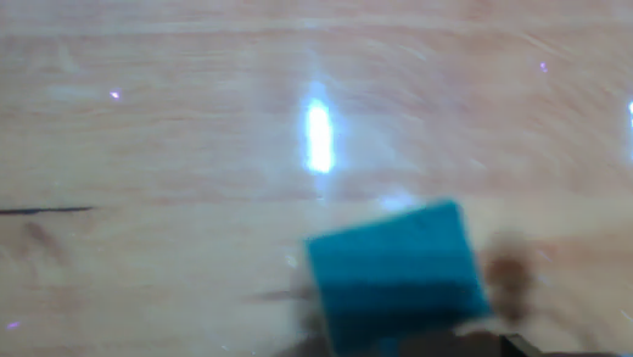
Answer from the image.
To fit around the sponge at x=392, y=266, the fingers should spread 93mm.
